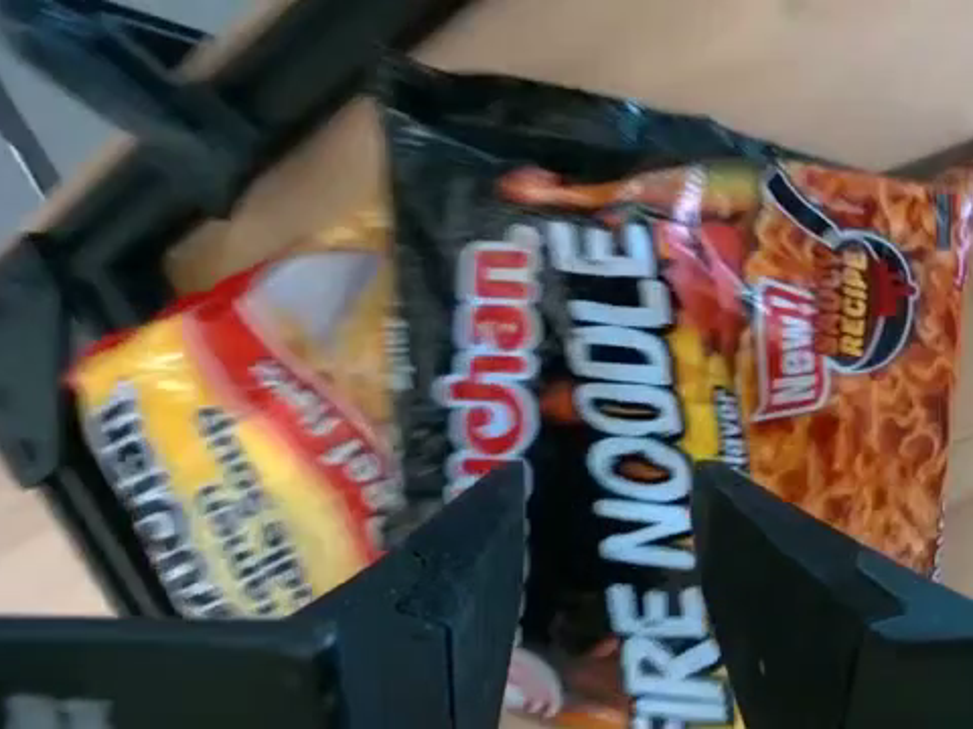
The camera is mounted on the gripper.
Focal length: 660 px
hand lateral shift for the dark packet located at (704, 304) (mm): right: 17
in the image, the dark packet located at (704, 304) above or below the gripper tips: above
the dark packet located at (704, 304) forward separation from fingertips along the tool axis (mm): 14
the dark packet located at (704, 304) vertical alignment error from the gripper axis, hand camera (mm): up: 27
